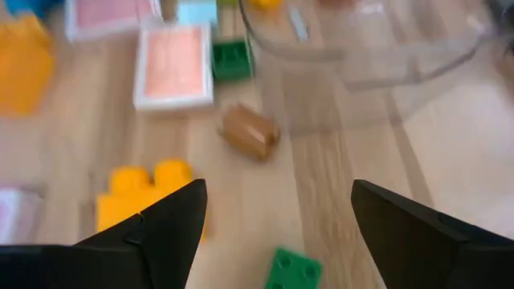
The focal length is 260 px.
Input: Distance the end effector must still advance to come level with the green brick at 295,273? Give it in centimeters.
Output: 3.3 cm
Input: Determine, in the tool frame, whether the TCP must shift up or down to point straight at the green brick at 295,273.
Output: down
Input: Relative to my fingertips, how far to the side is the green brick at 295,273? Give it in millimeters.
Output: 13 mm to the right
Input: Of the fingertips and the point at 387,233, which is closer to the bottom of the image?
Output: the point at 387,233
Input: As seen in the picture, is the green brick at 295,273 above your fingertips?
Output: no
